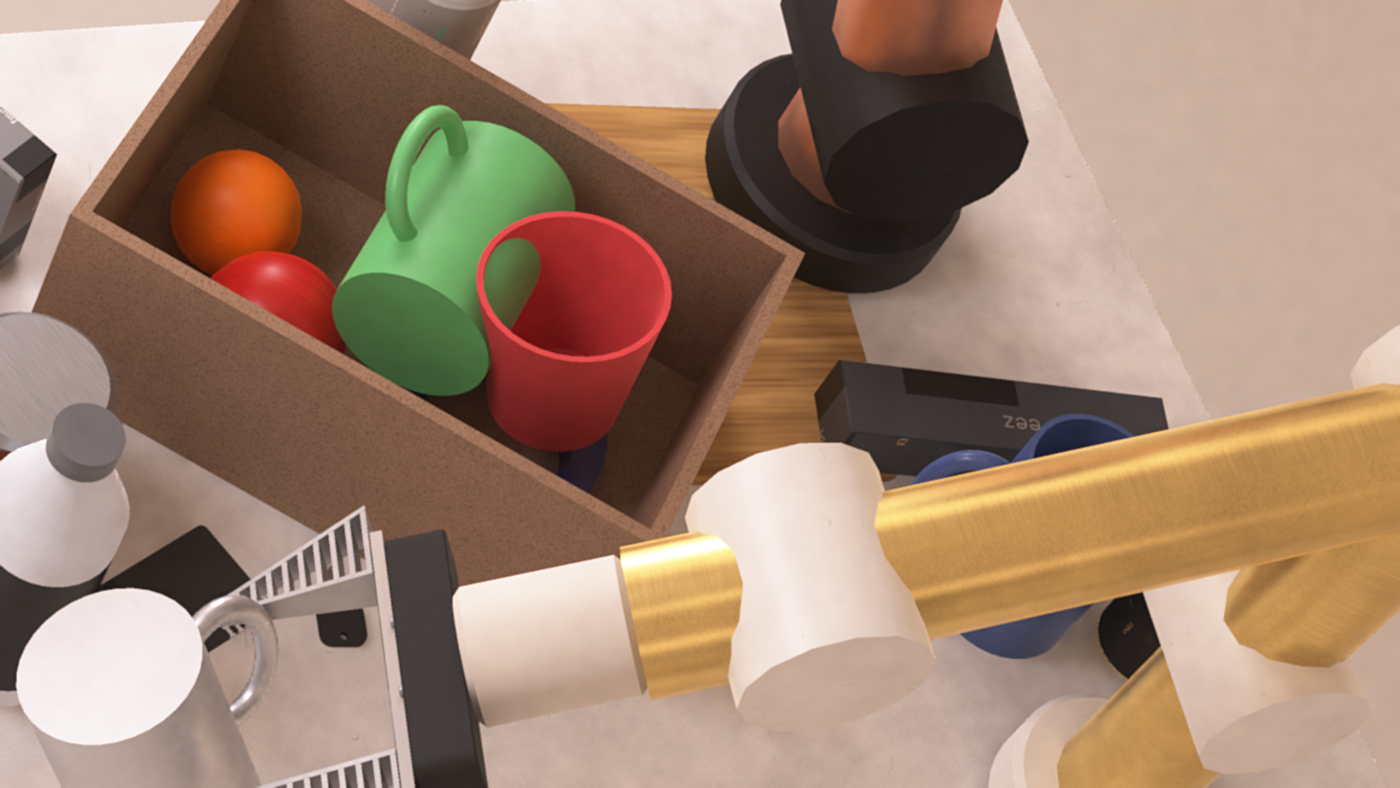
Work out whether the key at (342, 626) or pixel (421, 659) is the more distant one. The key at (342, 626).
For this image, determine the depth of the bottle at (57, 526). 142 centimeters.
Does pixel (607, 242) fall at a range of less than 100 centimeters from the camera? No.
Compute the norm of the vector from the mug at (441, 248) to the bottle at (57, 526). 25 centimeters.
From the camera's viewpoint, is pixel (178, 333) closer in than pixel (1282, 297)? Yes.
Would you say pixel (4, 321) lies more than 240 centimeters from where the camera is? No.
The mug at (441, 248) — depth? 159 centimeters.
